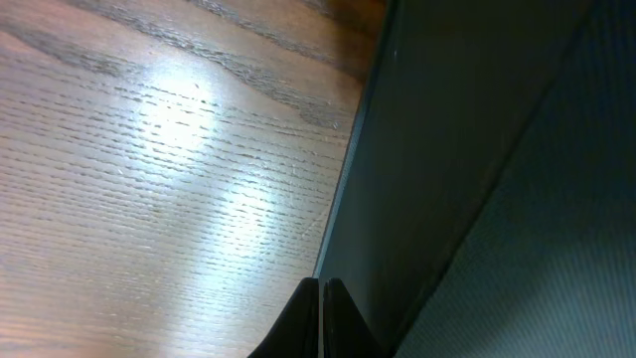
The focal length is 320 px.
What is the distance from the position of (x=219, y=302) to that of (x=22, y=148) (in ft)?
0.384

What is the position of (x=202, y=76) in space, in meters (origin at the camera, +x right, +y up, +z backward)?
(-0.041, 0.036, -0.113)

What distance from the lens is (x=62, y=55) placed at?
0.350 feet

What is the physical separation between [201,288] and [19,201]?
0.297 ft

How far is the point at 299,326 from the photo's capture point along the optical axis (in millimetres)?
65

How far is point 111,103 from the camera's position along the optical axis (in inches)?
4.59

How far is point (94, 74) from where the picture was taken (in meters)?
0.110

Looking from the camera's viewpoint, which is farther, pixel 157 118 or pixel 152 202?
pixel 152 202

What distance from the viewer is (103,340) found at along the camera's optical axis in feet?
0.649

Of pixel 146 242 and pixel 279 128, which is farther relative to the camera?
pixel 146 242

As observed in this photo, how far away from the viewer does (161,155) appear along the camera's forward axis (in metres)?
0.130

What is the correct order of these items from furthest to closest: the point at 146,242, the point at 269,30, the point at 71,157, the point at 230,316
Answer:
1. the point at 230,316
2. the point at 146,242
3. the point at 71,157
4. the point at 269,30

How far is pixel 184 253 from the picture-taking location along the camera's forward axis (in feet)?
0.526

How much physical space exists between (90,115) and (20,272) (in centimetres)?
10.6

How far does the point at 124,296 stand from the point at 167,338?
4.5 cm

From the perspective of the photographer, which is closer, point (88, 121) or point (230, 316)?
point (88, 121)

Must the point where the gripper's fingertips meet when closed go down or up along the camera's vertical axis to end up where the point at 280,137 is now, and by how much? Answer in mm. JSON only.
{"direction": "up", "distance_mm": 50}

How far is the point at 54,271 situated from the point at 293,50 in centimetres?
16.4

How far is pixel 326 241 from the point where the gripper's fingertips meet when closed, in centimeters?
6.4

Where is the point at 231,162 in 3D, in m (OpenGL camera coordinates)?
(-0.036, 0.007, -0.133)

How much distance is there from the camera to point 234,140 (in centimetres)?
12.7

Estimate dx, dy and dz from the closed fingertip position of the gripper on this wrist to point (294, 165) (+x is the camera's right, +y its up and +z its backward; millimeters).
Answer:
(-10, 39, -41)

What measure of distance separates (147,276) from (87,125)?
0.086m

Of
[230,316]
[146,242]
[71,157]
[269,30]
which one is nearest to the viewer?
[269,30]

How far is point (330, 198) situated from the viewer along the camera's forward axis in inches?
5.75

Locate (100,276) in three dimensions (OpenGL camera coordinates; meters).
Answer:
(-0.114, -0.051, -0.166)
